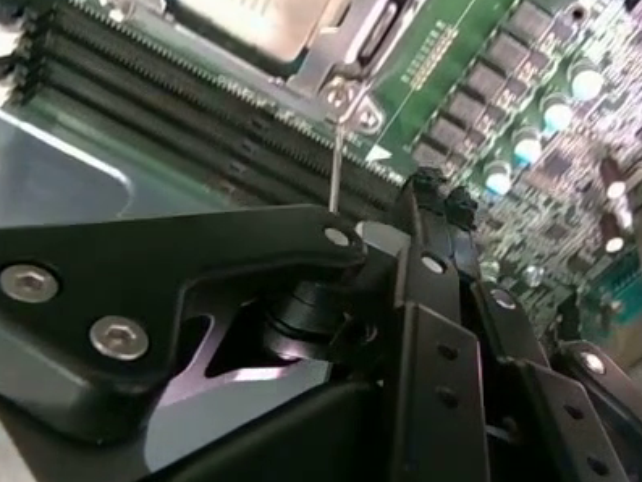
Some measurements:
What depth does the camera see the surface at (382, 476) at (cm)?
approx. 6.7 cm
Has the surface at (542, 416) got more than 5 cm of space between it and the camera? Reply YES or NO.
YES
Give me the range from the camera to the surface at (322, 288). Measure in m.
approx. 0.107 m
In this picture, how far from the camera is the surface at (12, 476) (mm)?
approx. 70 mm
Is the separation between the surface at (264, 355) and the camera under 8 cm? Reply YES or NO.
NO
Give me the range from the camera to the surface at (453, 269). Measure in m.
approx. 0.121 m
